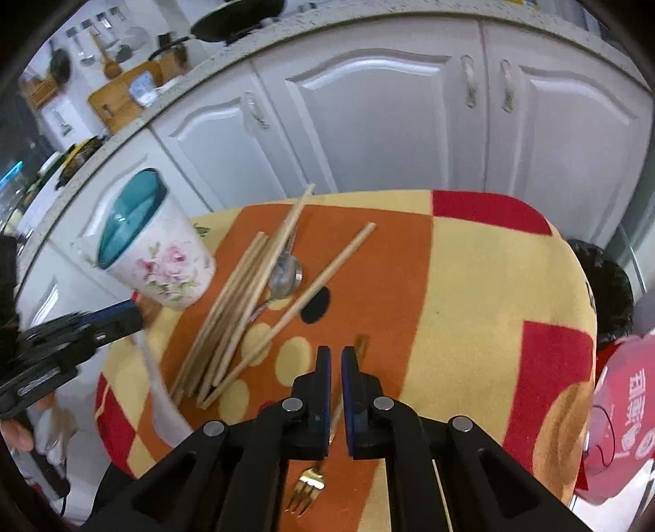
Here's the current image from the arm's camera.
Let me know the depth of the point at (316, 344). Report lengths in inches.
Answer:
That's 7.8 inches.
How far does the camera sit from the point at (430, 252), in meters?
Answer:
Close to 0.209 meters.
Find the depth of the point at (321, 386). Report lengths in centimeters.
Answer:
Approximately 8.8 centimeters.
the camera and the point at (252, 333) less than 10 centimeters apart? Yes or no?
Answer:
no
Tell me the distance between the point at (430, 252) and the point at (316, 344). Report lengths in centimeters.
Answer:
About 12.6 centimeters.
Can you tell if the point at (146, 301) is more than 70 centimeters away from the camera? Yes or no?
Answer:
no
